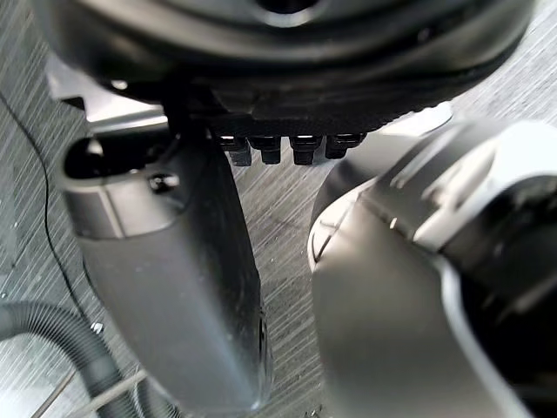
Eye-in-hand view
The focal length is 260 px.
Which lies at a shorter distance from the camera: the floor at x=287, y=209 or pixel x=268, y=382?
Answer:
Should be pixel x=268, y=382.
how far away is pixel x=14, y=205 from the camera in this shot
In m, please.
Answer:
About 0.754m from the camera.
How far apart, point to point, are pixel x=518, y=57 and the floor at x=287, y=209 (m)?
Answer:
Just about 0.529m.
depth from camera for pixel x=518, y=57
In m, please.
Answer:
Roughly 0.483m.
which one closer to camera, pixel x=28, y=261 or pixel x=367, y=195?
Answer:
Closer: pixel x=367, y=195
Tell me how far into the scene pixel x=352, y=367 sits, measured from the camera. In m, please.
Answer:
That's 0.101m.
